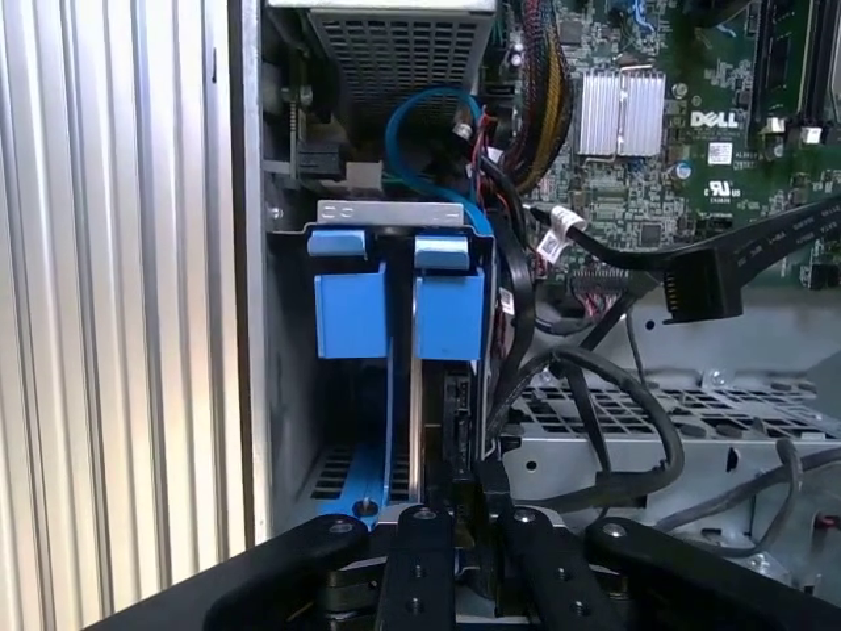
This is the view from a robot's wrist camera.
[request] Can the hand, opened 3 centimeters, get around the black connector at [702, 288]?
[reply] yes
